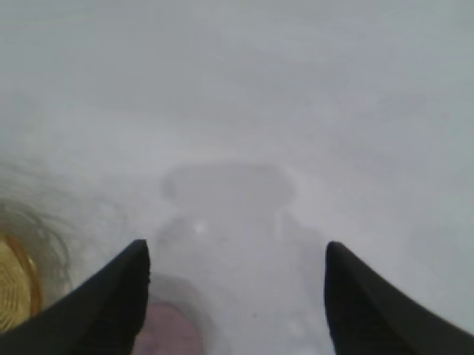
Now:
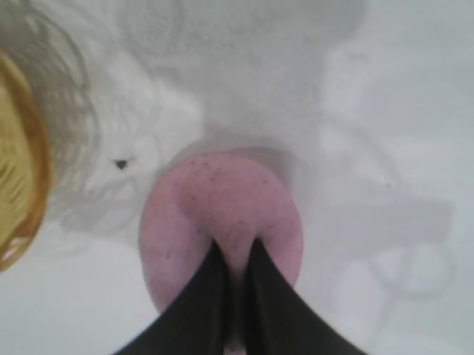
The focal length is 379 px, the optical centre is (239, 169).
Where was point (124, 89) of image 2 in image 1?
[90, 265]
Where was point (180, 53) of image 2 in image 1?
[123, 243]
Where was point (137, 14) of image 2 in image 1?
[100, 224]
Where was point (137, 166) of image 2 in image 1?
hidden
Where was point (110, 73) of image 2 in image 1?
[82, 257]
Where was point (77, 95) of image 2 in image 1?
[61, 271]
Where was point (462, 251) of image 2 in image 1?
out of view
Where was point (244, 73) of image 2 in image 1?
[160, 252]
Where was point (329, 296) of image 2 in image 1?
out of view
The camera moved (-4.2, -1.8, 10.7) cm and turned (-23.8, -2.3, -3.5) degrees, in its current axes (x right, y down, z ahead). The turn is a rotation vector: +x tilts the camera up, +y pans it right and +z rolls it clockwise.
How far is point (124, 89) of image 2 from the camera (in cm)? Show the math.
In image 1: (90, 265)
Lens distortion: small
With the camera's turn undone = (90, 265) rotated by (23.8, 2.3, 3.5) degrees = (109, 96)
Parallax in x = 109 - 124 = -15 px
Pixels from centre = 109 - 239 = -130 px
Depth = (focal length * move right - pixels from centre * move ahead) / parallax = (379 * (-4.2) - (-130) * 10.7) / (-15) = (-1591.8 - (-1391)) / (-15) = -200.8 / (-15) = 13.4 cm
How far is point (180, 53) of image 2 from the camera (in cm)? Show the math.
In image 1: (123, 243)
Lens distortion: small
With the camera's turn undone = (123, 243) rotated by (23.8, 2.3, 3.5) degrees = (139, 77)
Parallax in x = 139 - 180 = -41 px
Pixels from centre = 139 - 239 = -100 px
Depth = (focal length * move right - pixels from centre * move ahead) / parallax = (379 * (-4.2) - (-100) * 10.7) / (-41) = (-1591.8 - (-1070)) / (-41) = -521.8 / (-41) = 12.7 cm
